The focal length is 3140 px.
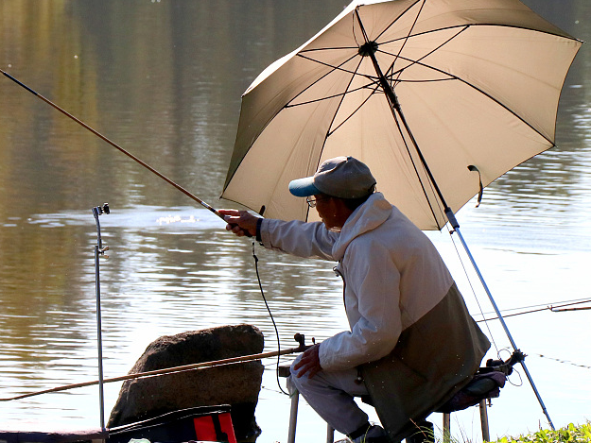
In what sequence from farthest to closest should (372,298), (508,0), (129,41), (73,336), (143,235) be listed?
(129,41), (143,235), (73,336), (508,0), (372,298)

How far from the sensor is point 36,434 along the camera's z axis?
1063cm

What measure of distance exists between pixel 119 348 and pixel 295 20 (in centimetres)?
2808

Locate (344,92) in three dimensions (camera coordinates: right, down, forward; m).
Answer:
(0.20, -0.53, 12.75)

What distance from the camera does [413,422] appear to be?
1086cm

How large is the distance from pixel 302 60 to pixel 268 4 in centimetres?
3688

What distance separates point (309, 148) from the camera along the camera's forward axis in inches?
503

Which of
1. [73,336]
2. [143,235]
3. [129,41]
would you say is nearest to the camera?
[73,336]

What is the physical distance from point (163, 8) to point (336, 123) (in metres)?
35.8

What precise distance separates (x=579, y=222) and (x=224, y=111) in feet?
31.8

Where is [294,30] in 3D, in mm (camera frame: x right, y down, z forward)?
(-13, -2619, 43089)

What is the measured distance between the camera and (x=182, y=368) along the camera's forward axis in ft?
38.2

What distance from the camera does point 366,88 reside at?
12.8 metres

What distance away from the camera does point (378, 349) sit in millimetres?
10519

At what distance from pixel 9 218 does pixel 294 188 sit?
12.5 meters

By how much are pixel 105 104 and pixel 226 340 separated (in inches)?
760

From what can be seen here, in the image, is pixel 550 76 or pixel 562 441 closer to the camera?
pixel 562 441

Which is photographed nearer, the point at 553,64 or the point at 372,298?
the point at 372,298

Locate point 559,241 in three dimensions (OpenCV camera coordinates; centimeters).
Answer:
(180, 14, 2152)

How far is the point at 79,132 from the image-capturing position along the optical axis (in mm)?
29926

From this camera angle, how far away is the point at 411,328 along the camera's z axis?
35.0 feet

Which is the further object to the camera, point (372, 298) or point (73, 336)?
point (73, 336)

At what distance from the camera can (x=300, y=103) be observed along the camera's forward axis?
12.6 meters
